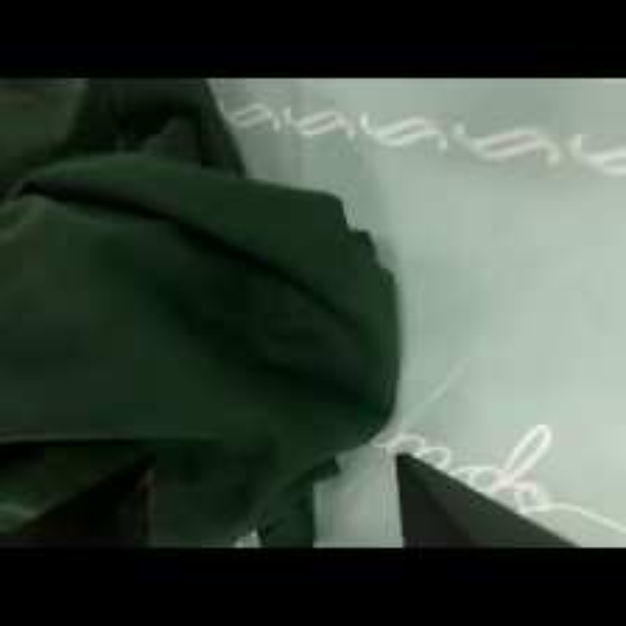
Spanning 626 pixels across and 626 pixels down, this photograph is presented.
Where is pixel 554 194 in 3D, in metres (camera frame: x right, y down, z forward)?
(0.079, -0.043, 0.179)

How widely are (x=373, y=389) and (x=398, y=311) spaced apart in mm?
30

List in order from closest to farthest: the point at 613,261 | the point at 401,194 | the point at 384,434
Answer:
1. the point at 613,261
2. the point at 401,194
3. the point at 384,434

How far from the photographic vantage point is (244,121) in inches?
9.90

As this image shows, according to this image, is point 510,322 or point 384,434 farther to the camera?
point 384,434

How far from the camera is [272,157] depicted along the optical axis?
0.25 m

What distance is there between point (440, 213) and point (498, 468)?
3.61 inches

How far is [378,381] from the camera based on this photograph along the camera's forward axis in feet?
0.76

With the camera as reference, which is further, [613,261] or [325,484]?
[325,484]

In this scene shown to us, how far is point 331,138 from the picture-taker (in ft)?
0.74

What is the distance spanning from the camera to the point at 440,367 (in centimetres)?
22.9

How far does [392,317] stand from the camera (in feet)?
0.75

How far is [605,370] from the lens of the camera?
0.19 m

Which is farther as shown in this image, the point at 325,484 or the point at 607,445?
the point at 325,484

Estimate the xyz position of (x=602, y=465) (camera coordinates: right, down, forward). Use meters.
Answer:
(0.101, 0.035, 0.196)

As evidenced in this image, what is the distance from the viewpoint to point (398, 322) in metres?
0.23

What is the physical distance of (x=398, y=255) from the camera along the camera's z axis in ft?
0.73

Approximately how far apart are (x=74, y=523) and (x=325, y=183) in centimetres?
14.9

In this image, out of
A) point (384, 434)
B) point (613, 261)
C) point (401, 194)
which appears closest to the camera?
point (613, 261)

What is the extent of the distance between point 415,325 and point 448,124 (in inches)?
2.73

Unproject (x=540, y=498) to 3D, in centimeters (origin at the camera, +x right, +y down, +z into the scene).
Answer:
(9.1, 5.1, 21.8)

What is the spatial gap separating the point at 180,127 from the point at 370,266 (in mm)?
103

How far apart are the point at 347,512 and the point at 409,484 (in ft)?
0.39
